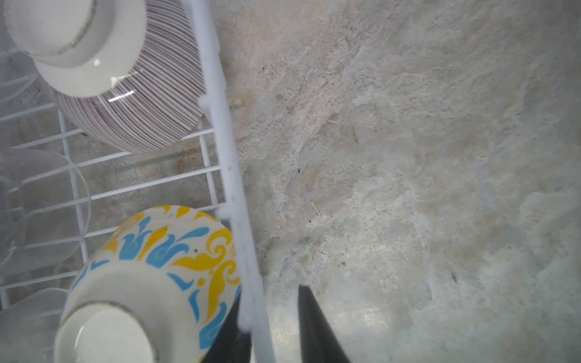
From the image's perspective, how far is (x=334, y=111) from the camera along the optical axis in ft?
0.523

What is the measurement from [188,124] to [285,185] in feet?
0.278

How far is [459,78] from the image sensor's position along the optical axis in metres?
0.149

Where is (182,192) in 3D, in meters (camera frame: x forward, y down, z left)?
(0.175, 0.009, 0.079)

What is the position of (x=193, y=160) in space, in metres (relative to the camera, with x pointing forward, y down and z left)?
(0.174, -0.017, 0.069)

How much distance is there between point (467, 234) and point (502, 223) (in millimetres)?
24

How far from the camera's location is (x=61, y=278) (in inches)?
7.37

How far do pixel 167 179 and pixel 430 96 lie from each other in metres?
0.218

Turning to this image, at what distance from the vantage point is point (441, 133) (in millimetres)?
150

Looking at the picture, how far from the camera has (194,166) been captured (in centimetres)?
17.4

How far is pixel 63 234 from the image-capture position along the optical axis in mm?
187

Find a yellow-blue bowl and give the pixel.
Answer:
(163, 267)

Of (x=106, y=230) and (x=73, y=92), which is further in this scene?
(x=106, y=230)

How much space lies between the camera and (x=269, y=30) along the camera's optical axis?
6.53 inches

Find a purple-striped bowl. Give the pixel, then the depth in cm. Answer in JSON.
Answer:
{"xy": [135, 94], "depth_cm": 9.7}

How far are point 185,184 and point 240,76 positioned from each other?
3.80 inches

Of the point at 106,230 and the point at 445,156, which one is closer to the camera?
the point at 445,156

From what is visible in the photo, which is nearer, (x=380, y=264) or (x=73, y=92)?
(x=73, y=92)

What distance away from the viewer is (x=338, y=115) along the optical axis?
15.9cm
